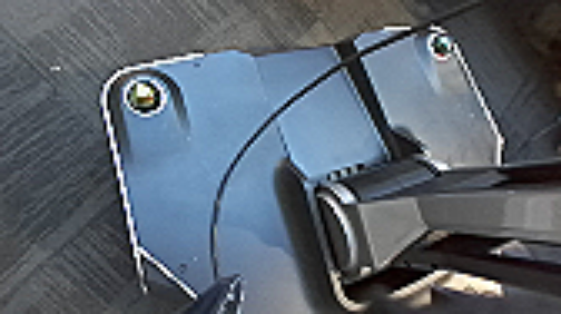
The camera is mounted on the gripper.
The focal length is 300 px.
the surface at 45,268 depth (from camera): 59.4 centimeters
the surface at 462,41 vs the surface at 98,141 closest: the surface at 98,141
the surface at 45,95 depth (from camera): 61.7 centimeters
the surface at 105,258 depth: 62.9 centimeters
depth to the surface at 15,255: 58.0 centimeters
